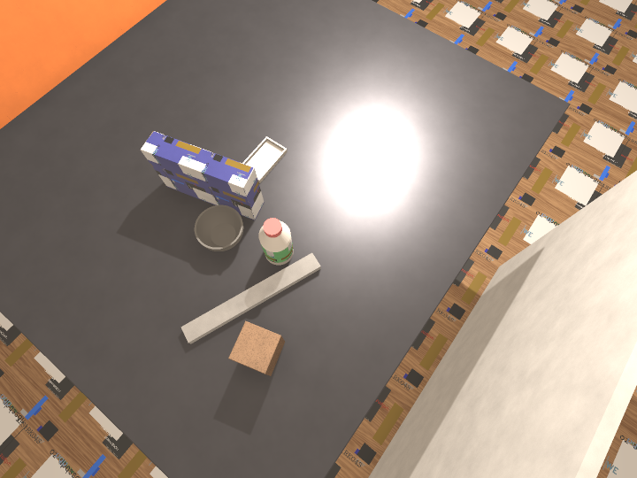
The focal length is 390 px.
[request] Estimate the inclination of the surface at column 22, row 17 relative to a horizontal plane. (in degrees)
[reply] 90
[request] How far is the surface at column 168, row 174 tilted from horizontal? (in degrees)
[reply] 90
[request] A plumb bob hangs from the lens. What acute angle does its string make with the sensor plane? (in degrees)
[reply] 68
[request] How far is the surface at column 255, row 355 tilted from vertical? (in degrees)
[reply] 90
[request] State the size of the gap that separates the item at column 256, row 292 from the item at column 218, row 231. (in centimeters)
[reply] 8
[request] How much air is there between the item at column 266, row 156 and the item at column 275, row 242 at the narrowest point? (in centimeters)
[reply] 13
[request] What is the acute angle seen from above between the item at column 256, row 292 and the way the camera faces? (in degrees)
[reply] 59
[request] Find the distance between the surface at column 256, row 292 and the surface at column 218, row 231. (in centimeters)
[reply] 15
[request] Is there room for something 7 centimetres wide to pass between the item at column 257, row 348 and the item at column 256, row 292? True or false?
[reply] False.
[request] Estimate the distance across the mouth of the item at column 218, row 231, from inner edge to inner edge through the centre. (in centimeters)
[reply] 8
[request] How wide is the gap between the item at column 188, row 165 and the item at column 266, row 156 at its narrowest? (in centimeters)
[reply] 4
